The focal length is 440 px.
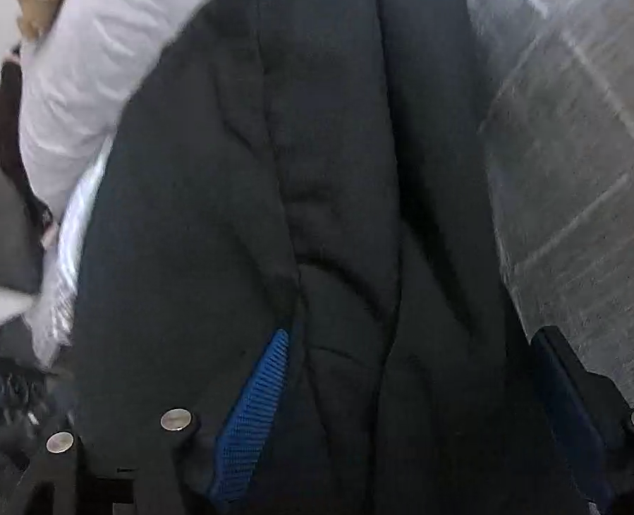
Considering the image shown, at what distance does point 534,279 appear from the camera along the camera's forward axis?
0.143 metres

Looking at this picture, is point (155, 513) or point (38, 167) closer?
point (155, 513)

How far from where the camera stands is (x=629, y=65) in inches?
4.15

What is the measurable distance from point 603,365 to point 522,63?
11.9cm

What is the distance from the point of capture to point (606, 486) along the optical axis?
58mm

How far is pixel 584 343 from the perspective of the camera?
0.124m

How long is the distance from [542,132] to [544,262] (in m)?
0.049

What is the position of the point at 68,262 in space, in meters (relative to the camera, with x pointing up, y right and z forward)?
(-0.019, -0.466, 0.714)

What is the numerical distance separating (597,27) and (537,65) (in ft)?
0.100

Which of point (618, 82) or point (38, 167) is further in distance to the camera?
point (38, 167)

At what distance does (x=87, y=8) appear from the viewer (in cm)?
45.4

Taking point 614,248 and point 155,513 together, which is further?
point 614,248

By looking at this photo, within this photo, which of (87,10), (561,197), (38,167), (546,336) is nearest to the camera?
(546,336)

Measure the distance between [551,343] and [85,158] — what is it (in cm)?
81.2

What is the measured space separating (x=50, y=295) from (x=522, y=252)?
1197 mm

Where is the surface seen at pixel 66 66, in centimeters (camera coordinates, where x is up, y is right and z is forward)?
(26.6, -39.5, 53.3)

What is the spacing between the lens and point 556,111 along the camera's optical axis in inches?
5.26

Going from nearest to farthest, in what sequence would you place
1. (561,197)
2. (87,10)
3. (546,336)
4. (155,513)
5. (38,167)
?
(155,513), (546,336), (561,197), (87,10), (38,167)

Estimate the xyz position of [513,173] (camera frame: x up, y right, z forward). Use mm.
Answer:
(32, 74, 152)

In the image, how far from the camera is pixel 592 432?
0.068m

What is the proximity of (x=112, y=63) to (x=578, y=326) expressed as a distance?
0.612 m

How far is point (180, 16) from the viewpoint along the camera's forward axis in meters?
0.438

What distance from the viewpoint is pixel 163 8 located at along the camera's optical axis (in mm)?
434
